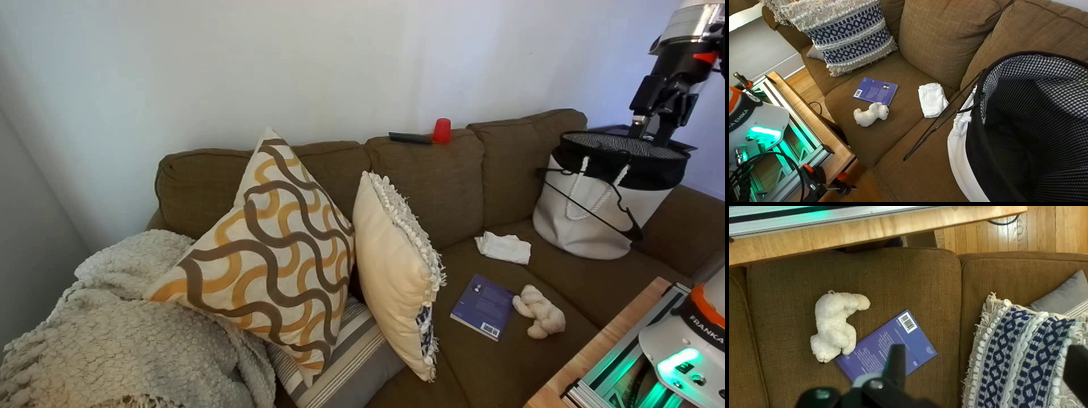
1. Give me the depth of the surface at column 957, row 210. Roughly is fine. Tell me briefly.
28 in, roughly.
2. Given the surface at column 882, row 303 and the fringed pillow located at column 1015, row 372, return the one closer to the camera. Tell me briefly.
Pretty sure it's the fringed pillow located at column 1015, row 372.
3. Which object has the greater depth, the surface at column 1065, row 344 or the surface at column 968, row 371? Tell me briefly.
I'd go with the surface at column 968, row 371.
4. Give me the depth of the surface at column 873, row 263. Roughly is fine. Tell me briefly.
31 in or so.
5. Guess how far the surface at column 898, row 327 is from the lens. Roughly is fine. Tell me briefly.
Roughly 31 in.
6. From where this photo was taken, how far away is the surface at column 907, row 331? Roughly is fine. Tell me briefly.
That's 31 in.
